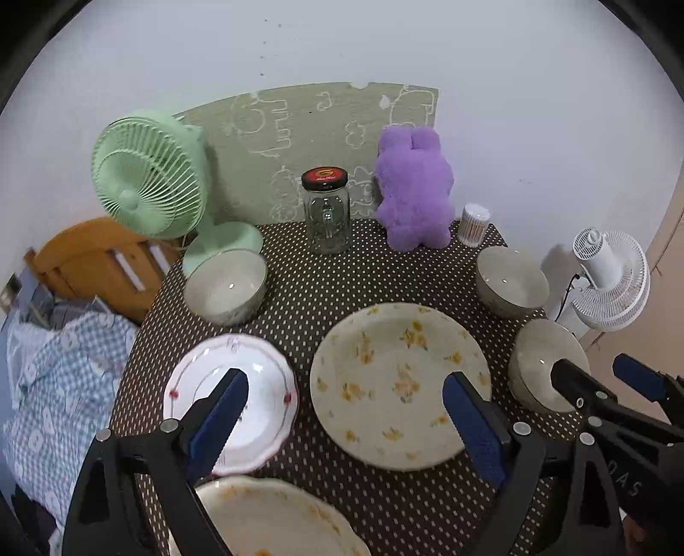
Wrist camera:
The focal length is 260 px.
Q: Would you say the surface at x=446, y=281 lies more than 60 cm from where the camera is? (Y/N)
A: N
Q: Can you see the white red-trimmed plate? (Y/N)
A: Y
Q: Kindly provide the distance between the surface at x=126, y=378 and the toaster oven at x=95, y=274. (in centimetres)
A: Not found
Q: Find a small bowl and give the pixel.
A: x=226, y=292
Q: Give the pixel coordinates of the dotted brown table.
A: x=364, y=277
Q: I'm trying to figure out if the surface at x=196, y=291 or the surface at x=402, y=442 is closer to the camera. Which?
A: The surface at x=402, y=442
Q: Could you estimate how far the green fan is from the camera? (in centimetres)
A: 22.4 cm
